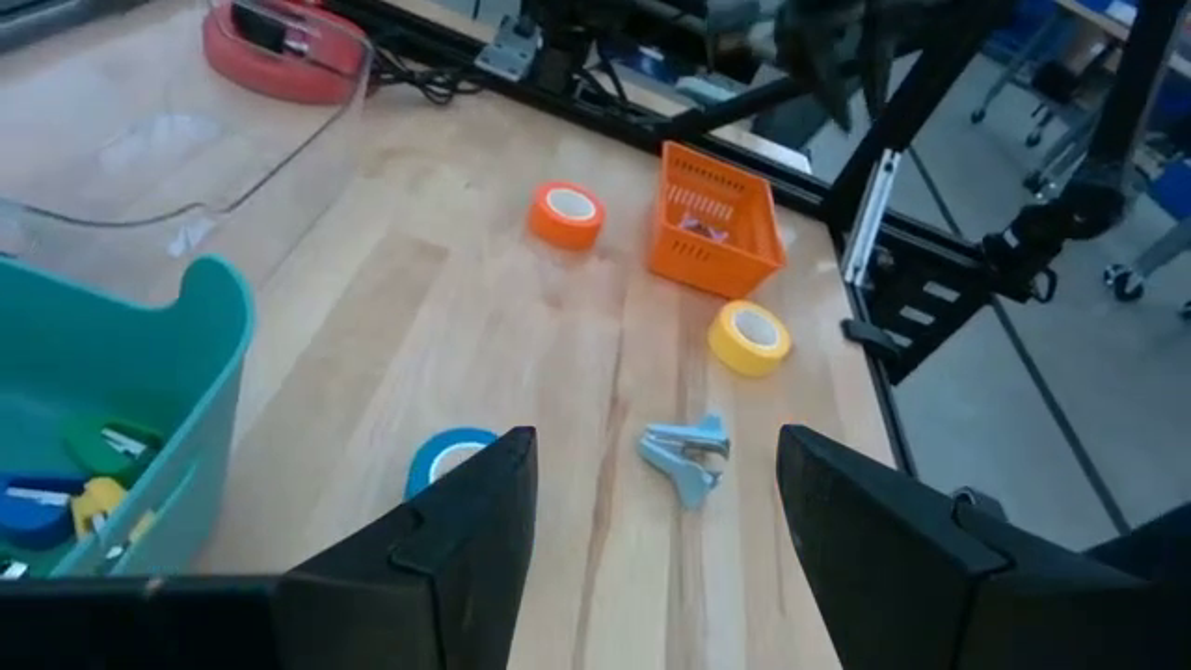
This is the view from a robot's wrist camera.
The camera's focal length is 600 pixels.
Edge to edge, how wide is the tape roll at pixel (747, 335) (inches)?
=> 2.3
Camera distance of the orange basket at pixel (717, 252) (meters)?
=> 0.488
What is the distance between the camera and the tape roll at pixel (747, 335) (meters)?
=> 0.462
